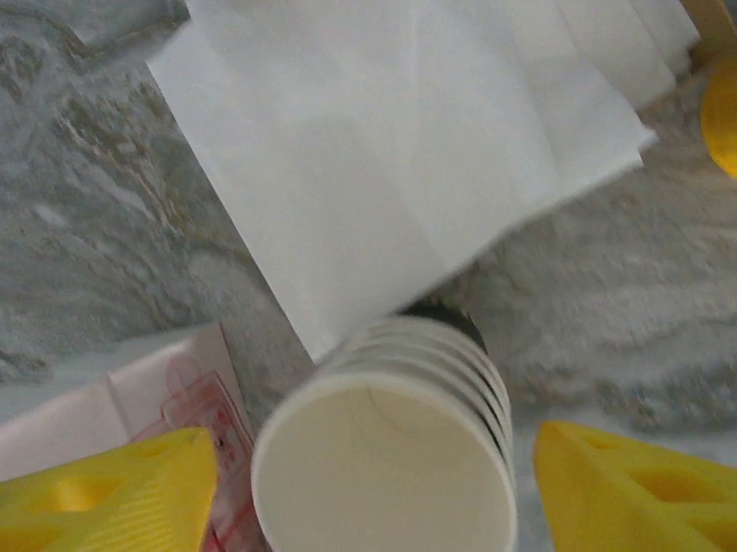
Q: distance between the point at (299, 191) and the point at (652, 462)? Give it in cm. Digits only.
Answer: 21.4
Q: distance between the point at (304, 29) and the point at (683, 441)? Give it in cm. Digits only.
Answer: 35.4
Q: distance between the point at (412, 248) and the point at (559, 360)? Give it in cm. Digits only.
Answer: 13.9
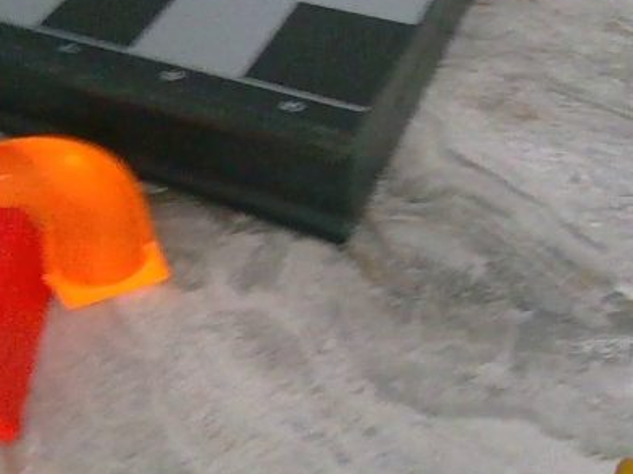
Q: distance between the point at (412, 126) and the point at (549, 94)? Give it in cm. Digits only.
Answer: 5.2
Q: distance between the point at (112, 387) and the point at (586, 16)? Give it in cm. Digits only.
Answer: 22.6
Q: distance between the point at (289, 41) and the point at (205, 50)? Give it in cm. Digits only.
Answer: 2.6
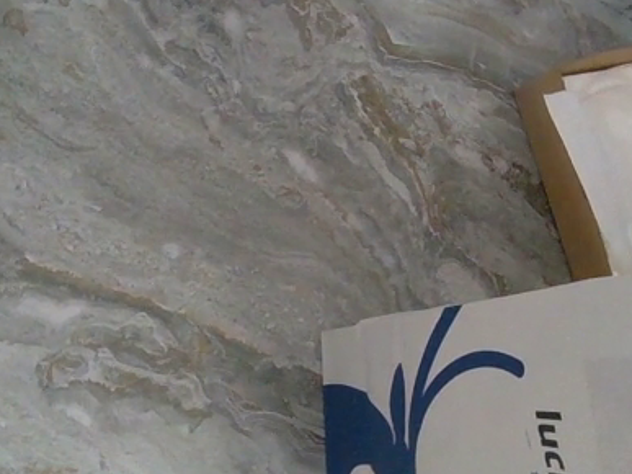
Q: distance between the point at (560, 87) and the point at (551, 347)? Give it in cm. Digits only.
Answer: 34.0
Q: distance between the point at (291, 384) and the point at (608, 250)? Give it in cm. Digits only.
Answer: 26.7
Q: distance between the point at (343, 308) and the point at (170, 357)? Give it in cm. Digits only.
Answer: 12.9
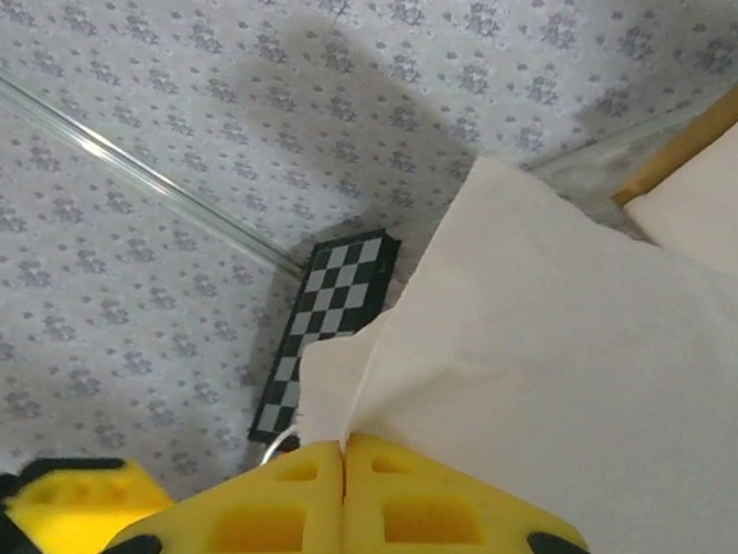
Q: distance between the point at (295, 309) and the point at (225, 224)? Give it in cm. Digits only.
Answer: 21.8
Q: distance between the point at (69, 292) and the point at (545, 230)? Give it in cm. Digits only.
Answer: 85.7
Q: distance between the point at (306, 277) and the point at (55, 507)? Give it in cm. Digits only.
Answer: 84.9
